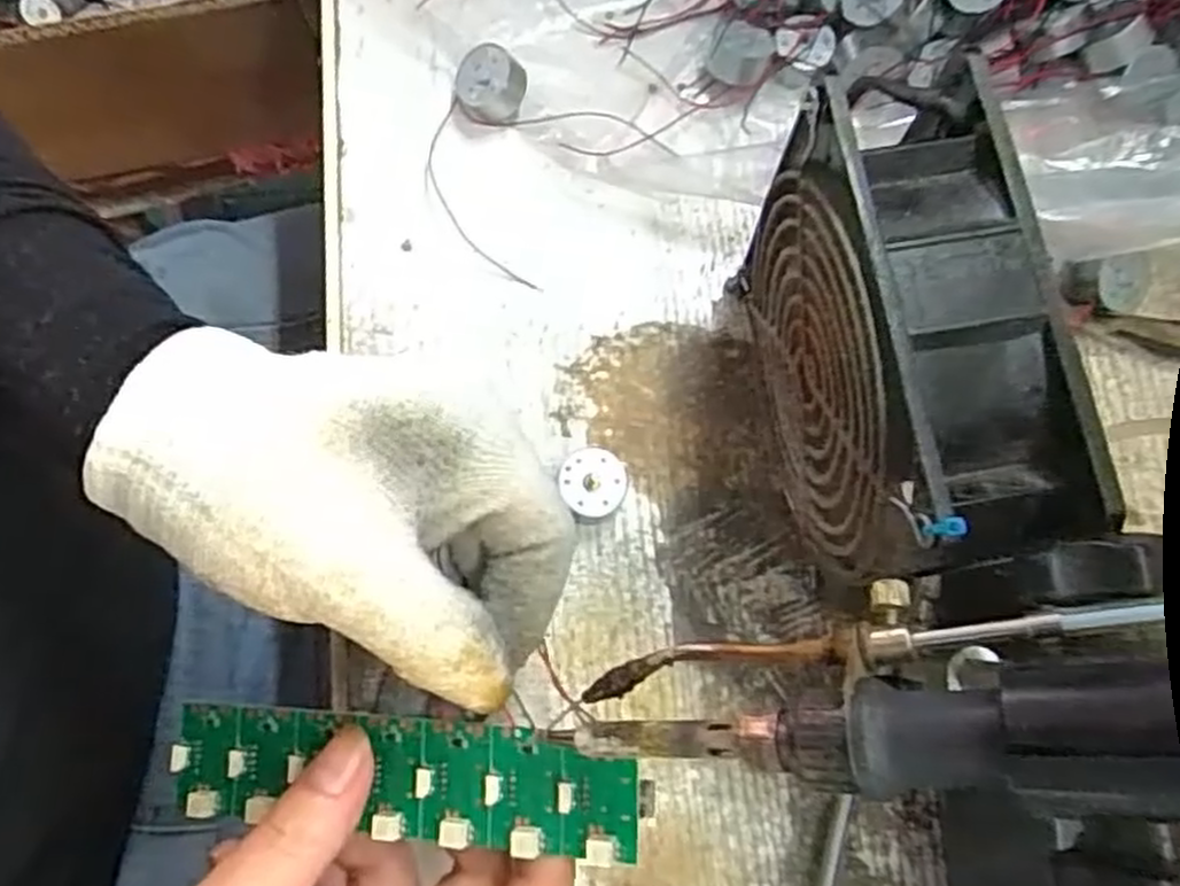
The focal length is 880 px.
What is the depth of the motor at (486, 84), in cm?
32.8
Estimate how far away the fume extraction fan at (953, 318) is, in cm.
25.0
